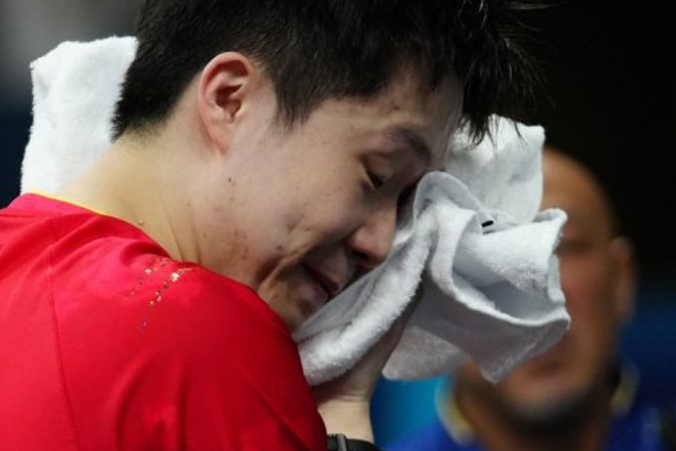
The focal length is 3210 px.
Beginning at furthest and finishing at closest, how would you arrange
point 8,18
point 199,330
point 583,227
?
point 8,18, point 583,227, point 199,330

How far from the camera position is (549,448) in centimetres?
412

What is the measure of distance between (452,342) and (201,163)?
647 mm

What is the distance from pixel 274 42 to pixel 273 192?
0.15m

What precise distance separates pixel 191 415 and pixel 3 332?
0.23 metres

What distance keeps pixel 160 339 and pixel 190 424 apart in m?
0.07

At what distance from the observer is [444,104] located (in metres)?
3.03

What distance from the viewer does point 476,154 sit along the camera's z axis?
3.39 m

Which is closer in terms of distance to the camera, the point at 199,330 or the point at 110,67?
the point at 199,330

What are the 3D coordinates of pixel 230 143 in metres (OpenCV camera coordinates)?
(-0.10, -0.07, 2.93)

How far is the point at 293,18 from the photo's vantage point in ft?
9.70

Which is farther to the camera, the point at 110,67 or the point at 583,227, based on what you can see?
the point at 583,227

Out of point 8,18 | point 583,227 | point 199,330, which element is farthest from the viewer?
point 8,18

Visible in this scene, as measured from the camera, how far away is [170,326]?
2530mm

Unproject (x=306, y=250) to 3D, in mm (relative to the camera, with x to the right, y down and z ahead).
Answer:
(-29, 23, 2950)

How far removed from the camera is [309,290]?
3.05m

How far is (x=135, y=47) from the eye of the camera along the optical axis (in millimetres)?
3326

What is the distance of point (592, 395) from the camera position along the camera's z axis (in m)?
4.17

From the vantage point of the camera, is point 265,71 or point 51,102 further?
point 51,102

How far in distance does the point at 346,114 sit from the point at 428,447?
1.39 metres

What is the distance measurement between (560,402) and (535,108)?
63 centimetres

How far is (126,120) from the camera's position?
10.4ft

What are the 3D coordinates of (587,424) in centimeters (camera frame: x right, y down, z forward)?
(32, 26, 413)
